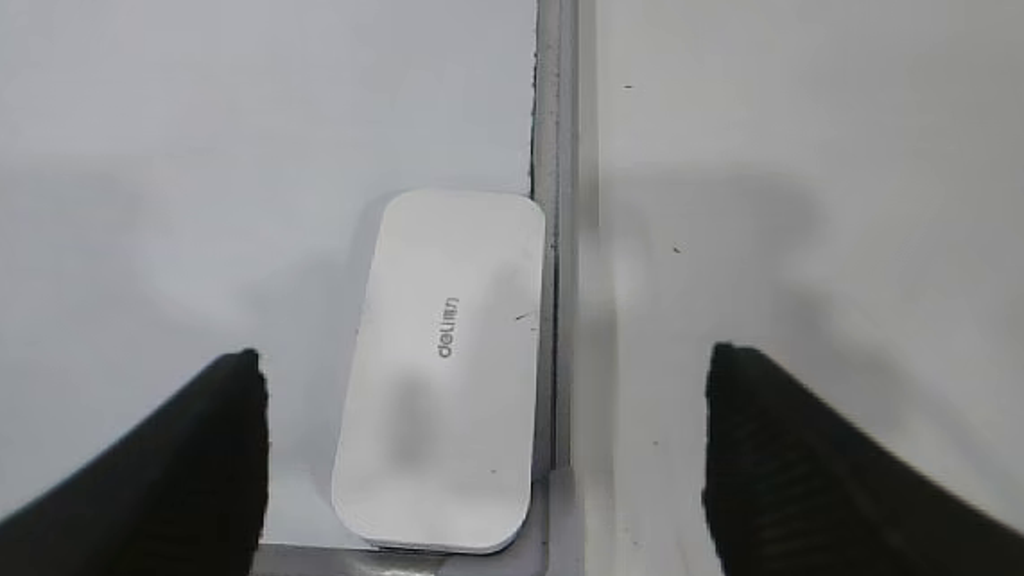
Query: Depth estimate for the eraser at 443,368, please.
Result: About 29cm
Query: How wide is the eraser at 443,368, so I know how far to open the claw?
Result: About 6cm
